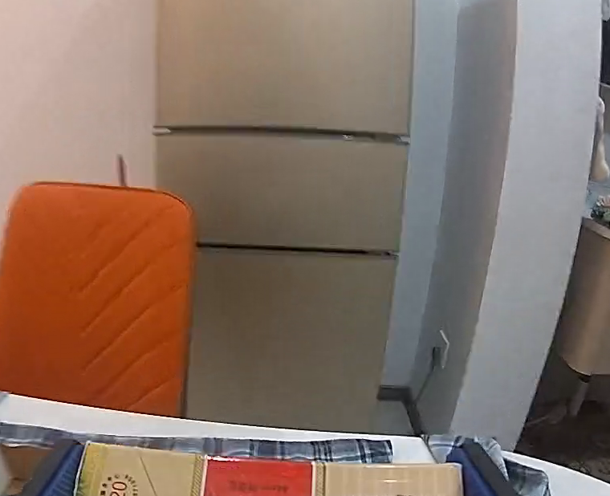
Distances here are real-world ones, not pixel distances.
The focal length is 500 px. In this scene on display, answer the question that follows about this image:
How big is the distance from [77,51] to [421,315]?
1.459 m

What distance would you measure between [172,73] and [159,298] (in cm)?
56.0

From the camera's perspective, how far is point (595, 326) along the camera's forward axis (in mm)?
1188

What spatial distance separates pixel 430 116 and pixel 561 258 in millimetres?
621

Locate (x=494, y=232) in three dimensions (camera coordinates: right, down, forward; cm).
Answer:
(45.6, -4.6, 112.8)

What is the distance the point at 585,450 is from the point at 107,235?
67.86 inches

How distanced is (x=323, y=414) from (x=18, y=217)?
0.843 m

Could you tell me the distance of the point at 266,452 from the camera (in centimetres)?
40.2

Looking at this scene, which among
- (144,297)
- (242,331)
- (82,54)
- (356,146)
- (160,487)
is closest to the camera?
(160,487)

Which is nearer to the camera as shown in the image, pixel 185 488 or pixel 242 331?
pixel 185 488

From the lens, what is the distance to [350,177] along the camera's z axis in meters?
1.001

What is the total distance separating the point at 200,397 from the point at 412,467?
113.5 cm

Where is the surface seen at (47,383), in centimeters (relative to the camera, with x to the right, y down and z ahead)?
(-37.9, 19.2, 63.6)

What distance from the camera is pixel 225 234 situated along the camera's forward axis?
3.382ft

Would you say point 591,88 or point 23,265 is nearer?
point 23,265

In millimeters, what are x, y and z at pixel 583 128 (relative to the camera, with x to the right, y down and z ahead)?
(677, -309, 1040)

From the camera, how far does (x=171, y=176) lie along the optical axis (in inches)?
39.12

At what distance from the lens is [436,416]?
140.7 cm

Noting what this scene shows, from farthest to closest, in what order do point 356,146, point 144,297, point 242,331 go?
point 242,331
point 356,146
point 144,297

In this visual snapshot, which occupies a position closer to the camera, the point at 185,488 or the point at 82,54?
the point at 185,488

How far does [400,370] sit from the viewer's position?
1.745 meters

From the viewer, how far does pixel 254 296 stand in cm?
107.0

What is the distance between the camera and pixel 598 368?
1225 mm
